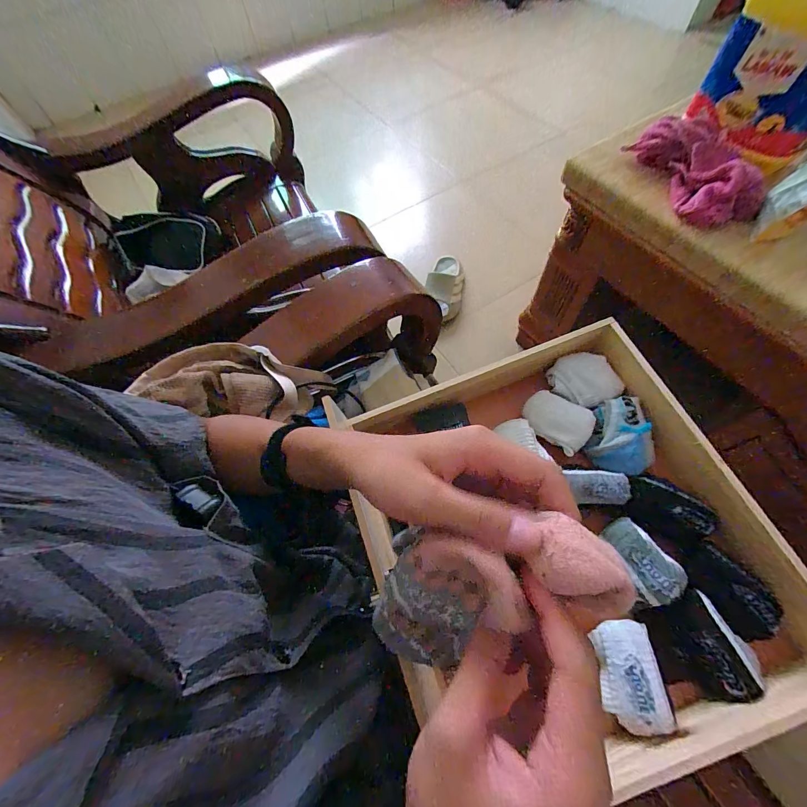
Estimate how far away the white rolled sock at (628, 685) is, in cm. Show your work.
Opposite edges: (614, 620), (646, 737)
Actual size ≈ 11.9 cm
Size in pixels = sqrt((646 - 614)^2 + (737 - 620)^2) = 121 px
Focal length ≈ 360 px
Distance = focal length * actual size / size in pixels = 360 * 11.9 / 121 = 35.4 cm
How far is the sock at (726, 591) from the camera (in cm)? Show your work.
Opposite edges: (694, 546), (774, 635)
Actual size ≈ 12.5 cm
Size in pixels = sqrt((774 - 694)^2 + (635 - 546)^2) = 120 px
Distance = focal length * actual size / size in pixels = 360 * 12.5 / 120 = 37.5 cm
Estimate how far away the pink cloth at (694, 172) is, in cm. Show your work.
Opposite edges: (657, 119), (747, 222)
Actual size ≈ 24.1 cm
Size in pixels = sqrt((747 - 657)^2 + (222 - 119)^2) = 137 px
Distance = focal length * actual size / size in pixels = 360 * 24.1 / 137 = 63.3 cm
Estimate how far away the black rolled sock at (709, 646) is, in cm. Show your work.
Opposite edges: (688, 588), (743, 702)
Actual size ≈ 12.7 cm
Size in pixels = sqrt((743 - 688)^2 + (702 - 588)^2) = 127 px
Distance = focal length * actual size / size in pixels = 360 * 12.7 / 127 = 36.0 cm
